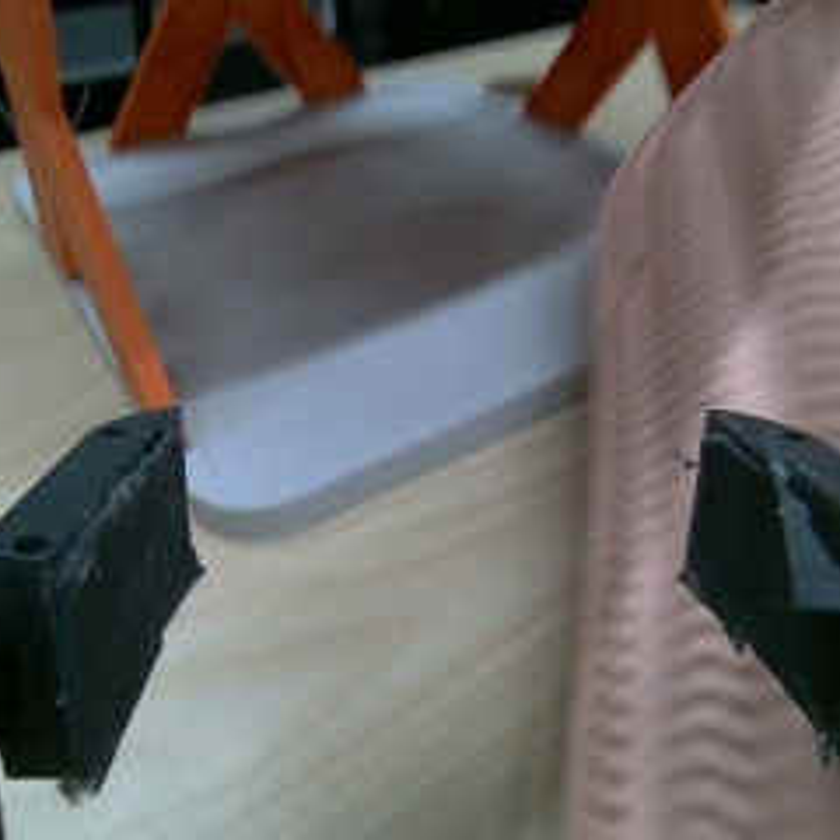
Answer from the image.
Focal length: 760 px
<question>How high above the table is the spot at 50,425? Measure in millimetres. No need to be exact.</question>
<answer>0 millimetres.</answer>
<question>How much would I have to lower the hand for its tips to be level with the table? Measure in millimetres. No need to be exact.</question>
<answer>66 millimetres.</answer>
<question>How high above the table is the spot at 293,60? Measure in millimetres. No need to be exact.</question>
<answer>25 millimetres.</answer>
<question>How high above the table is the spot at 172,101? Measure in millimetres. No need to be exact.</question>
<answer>21 millimetres.</answer>
